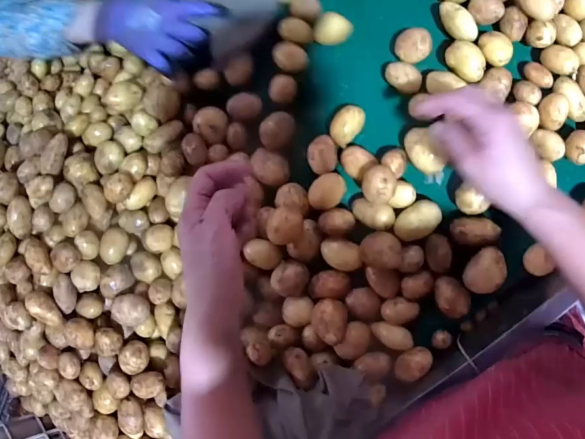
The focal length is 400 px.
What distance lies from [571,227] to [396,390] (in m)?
0.287

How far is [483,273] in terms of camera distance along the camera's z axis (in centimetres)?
39.2

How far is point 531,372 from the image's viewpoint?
28.7 centimetres

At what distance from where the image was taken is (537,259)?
1.262 feet

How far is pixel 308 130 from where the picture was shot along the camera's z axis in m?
0.479

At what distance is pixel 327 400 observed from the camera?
0.432m

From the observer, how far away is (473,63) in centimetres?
38.8

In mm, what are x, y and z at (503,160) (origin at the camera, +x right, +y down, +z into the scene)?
(166, -52, 292)

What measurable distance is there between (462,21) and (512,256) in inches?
10.98

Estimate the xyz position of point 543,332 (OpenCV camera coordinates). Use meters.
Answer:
(0.255, 0.114, 0.344)

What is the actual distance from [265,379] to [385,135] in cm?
31.4

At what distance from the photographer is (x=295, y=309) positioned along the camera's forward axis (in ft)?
1.550

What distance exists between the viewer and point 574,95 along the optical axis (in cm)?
36.1

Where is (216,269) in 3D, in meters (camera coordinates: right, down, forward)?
(-0.061, 0.038, 0.315)

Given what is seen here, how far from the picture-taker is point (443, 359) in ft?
1.408
